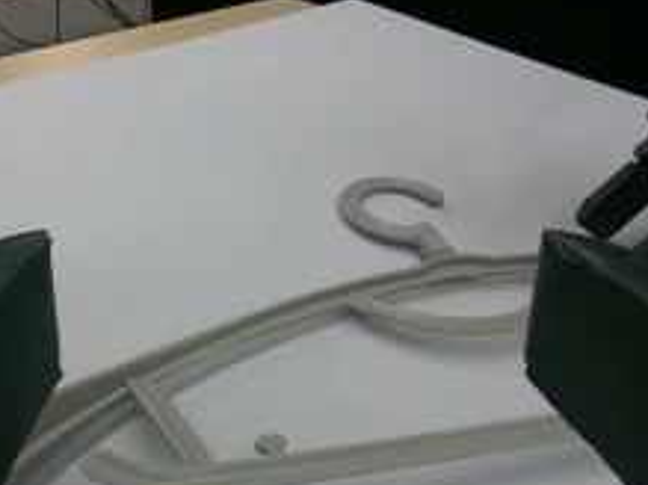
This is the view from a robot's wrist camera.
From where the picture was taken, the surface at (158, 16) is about 145.1 centimetres away.
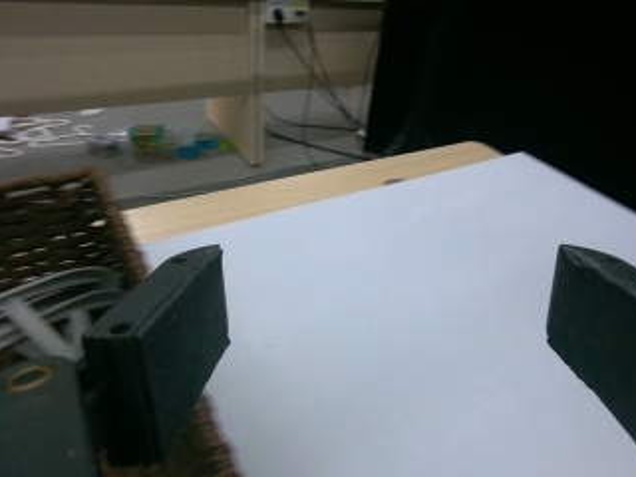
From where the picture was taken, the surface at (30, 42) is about 128.4 centimetres away.
